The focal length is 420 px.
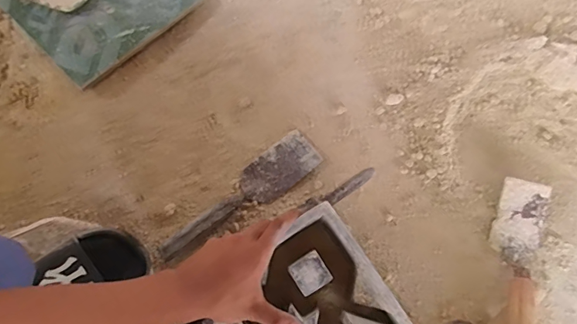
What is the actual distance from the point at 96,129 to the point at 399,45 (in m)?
0.509

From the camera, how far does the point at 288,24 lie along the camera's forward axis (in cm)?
71.6

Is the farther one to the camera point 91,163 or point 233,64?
point 233,64

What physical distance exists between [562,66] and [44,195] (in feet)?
2.647

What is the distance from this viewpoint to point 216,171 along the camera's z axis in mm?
648

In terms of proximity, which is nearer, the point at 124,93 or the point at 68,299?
the point at 68,299

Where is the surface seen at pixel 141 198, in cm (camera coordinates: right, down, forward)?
(-22.4, 5.6, 63.6)

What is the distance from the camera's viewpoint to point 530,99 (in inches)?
25.84

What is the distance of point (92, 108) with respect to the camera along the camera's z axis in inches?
25.97

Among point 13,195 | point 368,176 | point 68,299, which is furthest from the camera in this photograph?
point 13,195

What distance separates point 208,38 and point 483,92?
46.1 cm

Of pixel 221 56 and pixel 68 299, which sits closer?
pixel 68 299

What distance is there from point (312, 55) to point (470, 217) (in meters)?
0.359

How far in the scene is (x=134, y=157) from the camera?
0.651 meters

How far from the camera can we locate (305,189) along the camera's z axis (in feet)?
2.092

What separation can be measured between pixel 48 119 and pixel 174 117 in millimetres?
190

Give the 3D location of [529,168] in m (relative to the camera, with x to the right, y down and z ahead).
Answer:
(0.380, 0.011, 0.658)

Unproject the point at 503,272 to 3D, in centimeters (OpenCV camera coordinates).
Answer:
(31.1, 16.1, 60.5)

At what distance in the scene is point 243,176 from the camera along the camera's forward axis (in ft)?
2.111

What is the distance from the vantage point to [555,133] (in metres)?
0.663

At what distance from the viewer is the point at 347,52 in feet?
2.316

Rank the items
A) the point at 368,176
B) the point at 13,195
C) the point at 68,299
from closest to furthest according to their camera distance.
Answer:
1. the point at 68,299
2. the point at 368,176
3. the point at 13,195

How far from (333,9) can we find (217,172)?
1.138 feet
